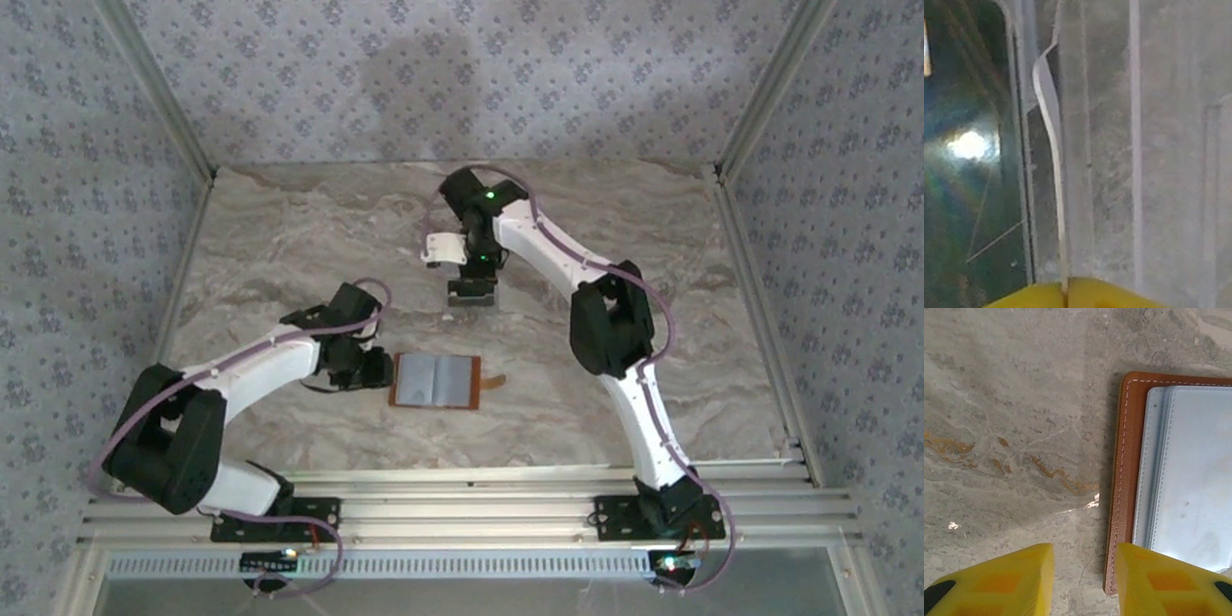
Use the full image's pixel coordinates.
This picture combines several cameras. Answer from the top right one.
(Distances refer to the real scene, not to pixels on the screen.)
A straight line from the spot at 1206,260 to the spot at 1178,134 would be 4.2 cm long.
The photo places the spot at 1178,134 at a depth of 16.3 cm.
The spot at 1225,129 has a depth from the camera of 16.5 cm.
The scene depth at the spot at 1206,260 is 18.1 cm.
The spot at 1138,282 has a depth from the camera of 17.9 cm.
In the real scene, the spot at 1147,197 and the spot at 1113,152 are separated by 1.7 cm, point to point.
